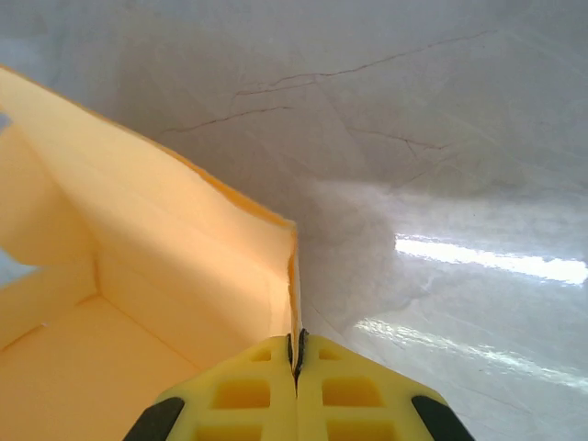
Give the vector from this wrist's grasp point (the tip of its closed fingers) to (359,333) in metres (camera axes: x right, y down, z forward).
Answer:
(0.027, 0.011, 0.055)

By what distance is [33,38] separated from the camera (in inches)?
6.31

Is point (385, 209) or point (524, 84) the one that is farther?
point (385, 209)

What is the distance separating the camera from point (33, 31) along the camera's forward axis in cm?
15.8

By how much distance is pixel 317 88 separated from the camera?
4.12 inches

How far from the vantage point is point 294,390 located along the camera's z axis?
2.54 inches

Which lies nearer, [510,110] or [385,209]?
[510,110]

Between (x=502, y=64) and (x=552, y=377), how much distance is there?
0.318 feet

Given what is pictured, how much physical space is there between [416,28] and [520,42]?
2.2 centimetres

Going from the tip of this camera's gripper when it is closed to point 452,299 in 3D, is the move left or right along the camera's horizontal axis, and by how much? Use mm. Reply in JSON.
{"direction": "right", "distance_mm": 52}

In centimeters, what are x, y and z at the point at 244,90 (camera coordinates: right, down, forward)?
(-1.5, -4.3, 11.7)

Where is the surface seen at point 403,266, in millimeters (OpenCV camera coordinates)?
(38, 15, 121)

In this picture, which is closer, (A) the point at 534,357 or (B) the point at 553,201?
(B) the point at 553,201

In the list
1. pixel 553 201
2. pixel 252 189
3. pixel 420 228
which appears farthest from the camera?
pixel 252 189

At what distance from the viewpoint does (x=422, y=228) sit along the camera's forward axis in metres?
0.110

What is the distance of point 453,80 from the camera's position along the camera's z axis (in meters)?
0.086

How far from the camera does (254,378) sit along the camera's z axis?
0.070m

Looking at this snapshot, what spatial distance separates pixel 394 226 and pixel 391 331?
47mm

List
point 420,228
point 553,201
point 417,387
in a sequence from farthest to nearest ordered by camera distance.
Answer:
point 420,228
point 553,201
point 417,387

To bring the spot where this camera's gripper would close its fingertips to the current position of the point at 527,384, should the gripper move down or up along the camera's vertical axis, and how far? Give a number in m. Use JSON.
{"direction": "down", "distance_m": 0.019}

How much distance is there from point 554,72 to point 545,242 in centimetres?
4.3

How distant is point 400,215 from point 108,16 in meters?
0.126

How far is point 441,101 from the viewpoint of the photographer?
0.090 meters

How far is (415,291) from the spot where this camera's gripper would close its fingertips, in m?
0.053

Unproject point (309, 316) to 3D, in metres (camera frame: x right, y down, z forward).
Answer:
(0.009, 0.042, 0.159)

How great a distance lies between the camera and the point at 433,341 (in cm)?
13.0

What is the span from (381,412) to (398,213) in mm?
66
